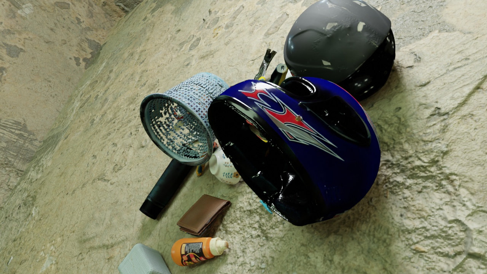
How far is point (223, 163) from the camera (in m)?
0.900
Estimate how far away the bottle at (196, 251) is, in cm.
84.6
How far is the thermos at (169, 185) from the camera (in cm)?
110.1
